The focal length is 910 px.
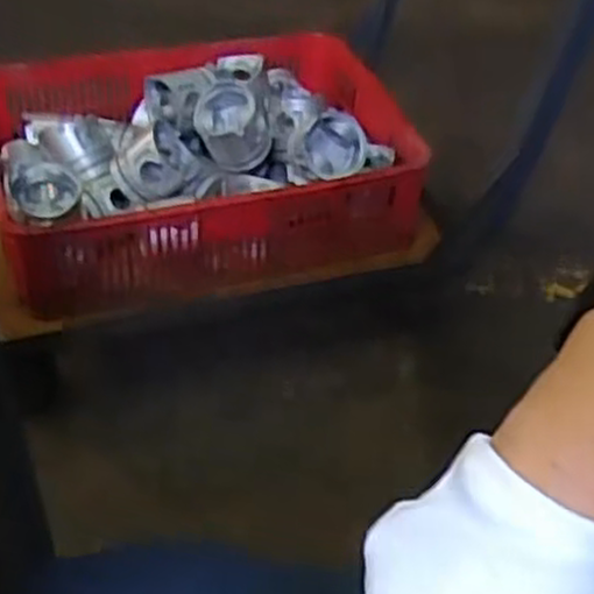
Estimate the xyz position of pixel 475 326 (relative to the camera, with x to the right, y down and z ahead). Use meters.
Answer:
(0.277, 0.046, 1.396)

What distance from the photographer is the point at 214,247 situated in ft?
4.18

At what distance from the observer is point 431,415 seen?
137.3cm

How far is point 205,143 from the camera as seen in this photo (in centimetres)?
132.4

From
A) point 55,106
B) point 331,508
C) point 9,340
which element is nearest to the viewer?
point 9,340

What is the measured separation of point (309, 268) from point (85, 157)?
357 millimetres

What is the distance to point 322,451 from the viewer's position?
1.33m

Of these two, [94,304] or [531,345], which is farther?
[531,345]

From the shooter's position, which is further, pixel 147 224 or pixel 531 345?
pixel 531 345

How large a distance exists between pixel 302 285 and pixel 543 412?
1.01m

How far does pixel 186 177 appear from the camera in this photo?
1.32 meters

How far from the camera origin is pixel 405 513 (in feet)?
1.10

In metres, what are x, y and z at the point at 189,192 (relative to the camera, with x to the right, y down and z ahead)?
(-0.153, -0.147, 1.315)

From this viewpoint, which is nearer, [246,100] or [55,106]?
[246,100]

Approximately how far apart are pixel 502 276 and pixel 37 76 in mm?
802

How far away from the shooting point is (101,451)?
1223 millimetres

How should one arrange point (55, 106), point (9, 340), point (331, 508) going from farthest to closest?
point (55, 106) → point (331, 508) → point (9, 340)

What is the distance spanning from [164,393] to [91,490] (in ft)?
0.55

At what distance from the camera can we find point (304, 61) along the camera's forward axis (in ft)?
4.93

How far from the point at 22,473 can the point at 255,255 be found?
0.69 metres

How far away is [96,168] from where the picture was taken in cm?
132.8

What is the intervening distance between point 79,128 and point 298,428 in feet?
1.78

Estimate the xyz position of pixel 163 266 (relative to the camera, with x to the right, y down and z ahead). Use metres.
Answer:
(-0.185, -0.042, 1.270)
